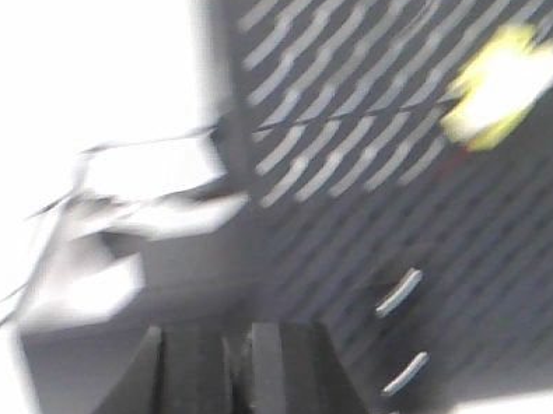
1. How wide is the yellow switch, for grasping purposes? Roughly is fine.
Roughly 4 cm
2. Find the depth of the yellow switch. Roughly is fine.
Roughly 31 cm
